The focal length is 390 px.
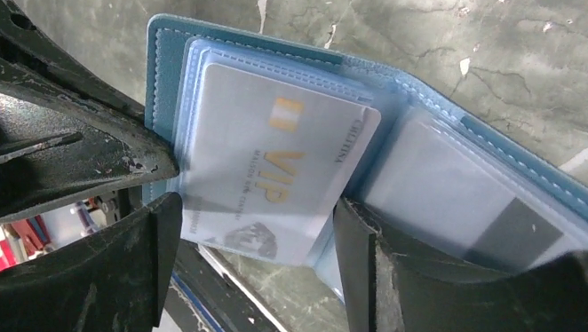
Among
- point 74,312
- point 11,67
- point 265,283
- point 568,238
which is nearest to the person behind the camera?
point 74,312

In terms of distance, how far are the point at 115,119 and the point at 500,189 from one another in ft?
0.385

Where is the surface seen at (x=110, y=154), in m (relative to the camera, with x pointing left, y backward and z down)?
(0.065, -0.133, -0.004)

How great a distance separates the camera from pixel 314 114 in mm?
114

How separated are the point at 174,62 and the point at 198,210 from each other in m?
0.058

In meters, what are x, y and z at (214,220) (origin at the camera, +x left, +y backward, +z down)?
(0.031, -0.149, 0.021)

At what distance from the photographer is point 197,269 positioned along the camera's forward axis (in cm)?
27.9

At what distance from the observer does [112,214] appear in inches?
13.87

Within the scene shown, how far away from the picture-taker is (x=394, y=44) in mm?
123

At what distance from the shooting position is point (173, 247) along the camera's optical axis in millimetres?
137

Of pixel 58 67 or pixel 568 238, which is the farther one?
pixel 58 67

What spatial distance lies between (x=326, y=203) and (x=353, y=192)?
0.010 m

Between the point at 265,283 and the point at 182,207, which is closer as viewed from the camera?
the point at 182,207

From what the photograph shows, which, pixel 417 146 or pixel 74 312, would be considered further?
pixel 417 146

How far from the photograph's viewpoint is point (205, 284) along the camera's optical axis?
0.906 feet

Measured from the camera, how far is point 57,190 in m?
0.144

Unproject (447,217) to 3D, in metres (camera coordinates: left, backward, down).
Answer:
(-0.044, -0.113, 0.015)

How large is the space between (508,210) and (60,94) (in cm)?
13.9

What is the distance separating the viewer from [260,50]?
0.111 meters

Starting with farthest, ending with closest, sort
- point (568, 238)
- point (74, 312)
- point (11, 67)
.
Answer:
point (11, 67) > point (568, 238) > point (74, 312)

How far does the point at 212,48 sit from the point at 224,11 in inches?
3.04

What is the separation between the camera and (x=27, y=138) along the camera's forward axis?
133 millimetres

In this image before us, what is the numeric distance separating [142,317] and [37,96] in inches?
3.07
